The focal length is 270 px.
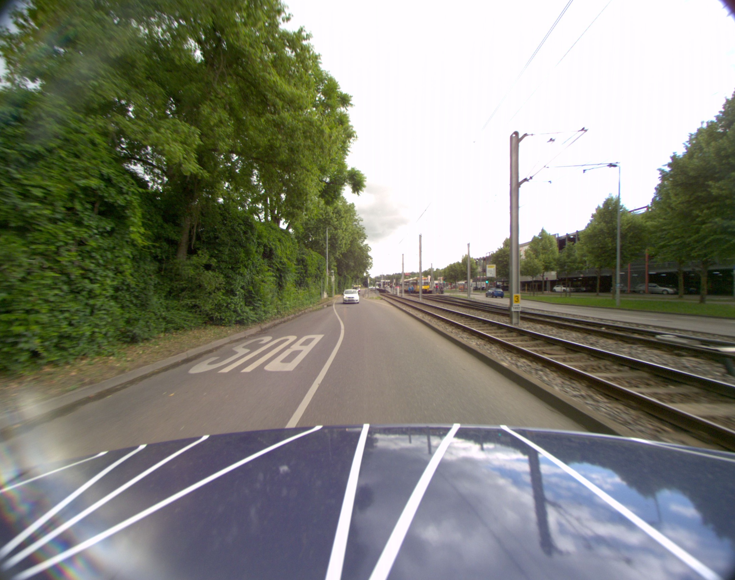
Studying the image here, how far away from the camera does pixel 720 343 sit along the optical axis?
7.09 meters

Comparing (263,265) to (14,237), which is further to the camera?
(263,265)

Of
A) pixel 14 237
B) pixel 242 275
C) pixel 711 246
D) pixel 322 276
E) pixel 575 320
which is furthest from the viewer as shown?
pixel 322 276

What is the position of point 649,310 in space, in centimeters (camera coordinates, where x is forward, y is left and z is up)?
(1855, -1951, -145)

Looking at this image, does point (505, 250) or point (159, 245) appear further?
point (505, 250)

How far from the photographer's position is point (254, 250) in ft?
35.1

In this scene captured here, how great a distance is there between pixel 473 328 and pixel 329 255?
122ft

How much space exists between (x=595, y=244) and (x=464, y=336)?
89.6ft

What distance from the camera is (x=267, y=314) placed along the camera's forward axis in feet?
38.7

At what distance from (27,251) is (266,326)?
7.77 meters

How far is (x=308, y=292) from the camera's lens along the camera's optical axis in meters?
22.1

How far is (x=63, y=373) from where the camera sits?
451 centimetres

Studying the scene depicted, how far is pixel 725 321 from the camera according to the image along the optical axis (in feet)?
43.7

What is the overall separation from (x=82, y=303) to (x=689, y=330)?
17.6 metres

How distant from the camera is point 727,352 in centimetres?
563

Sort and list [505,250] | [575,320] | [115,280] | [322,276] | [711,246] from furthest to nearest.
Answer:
[505,250], [322,276], [711,246], [575,320], [115,280]

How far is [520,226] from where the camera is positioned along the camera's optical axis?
10.4m

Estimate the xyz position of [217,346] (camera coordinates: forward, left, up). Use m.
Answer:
(7.72, 4.34, -1.62)

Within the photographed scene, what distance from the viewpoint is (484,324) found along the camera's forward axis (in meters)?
10.7

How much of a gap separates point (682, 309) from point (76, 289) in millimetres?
28712

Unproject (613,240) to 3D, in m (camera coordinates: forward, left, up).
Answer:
(25.23, -23.11, 4.64)

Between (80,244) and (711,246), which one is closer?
(80,244)

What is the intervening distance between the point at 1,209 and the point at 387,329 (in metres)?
9.21
